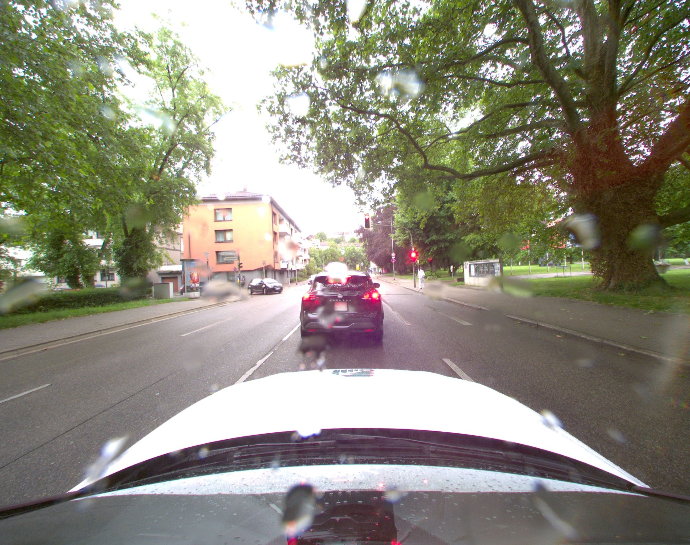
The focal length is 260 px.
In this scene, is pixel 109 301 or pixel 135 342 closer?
pixel 135 342

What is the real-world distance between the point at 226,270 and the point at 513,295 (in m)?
32.1

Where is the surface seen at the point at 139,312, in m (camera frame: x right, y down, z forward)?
(-9.59, 1.88, 11.78)

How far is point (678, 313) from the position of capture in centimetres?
630

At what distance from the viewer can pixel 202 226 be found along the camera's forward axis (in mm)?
33647

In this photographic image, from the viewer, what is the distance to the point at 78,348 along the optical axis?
642 cm

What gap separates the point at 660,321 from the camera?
19.2 ft

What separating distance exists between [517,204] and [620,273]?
29.5 feet

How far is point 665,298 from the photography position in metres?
7.57

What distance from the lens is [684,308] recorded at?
6.44m

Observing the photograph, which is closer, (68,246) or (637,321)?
(637,321)

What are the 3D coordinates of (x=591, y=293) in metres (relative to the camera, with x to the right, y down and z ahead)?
(8.81, 0.81, 9.43)

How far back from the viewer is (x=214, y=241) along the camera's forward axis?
33.9m

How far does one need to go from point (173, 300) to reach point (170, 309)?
16.0 ft

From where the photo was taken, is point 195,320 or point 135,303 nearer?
point 195,320

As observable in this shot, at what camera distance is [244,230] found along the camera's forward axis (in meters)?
33.8

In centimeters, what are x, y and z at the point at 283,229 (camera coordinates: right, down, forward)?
(-1023, -624, 3961)

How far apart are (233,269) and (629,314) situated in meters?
35.3

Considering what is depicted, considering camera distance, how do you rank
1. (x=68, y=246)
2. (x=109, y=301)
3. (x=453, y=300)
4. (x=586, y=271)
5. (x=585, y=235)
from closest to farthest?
(x=585, y=235) < (x=586, y=271) < (x=453, y=300) < (x=109, y=301) < (x=68, y=246)

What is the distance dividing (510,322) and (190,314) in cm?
1299

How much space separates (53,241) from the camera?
19.0 meters

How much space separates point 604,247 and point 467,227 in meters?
21.5

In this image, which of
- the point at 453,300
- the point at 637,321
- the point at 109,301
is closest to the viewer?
the point at 637,321
